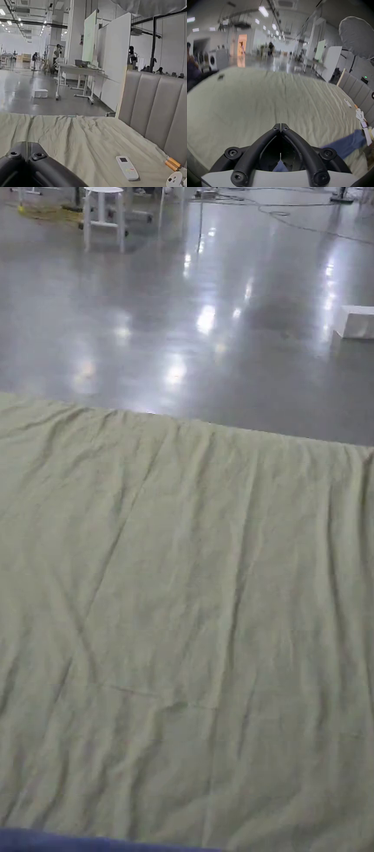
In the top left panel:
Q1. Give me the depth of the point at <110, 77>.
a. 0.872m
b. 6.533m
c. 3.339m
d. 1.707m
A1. c.

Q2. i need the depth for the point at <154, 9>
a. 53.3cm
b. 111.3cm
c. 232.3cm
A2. b.

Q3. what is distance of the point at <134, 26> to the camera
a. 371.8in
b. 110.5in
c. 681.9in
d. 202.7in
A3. a.

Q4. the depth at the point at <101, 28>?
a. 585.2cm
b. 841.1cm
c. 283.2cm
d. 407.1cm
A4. d.

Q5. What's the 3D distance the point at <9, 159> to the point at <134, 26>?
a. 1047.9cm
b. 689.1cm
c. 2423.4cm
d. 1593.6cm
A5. a.

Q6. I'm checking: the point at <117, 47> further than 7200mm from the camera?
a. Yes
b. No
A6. b.

